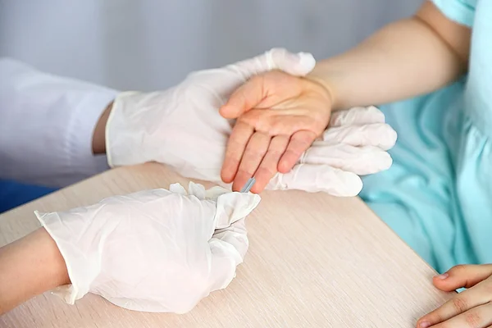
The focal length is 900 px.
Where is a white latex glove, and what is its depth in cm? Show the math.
Pixel: (153, 247)
Opposite edges: (63, 257), (245, 235)
Span in the image = √((245 − 63)² + (257 − 235)²) = 183 px
Physical span ≈ 14.5 cm
Distance from the camera = focal length × physical span ÷ span in the image = 900 × 14.5 ÷ 183 = 71.3 cm
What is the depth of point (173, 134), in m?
0.836
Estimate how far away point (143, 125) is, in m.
0.851
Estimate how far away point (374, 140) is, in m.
0.820
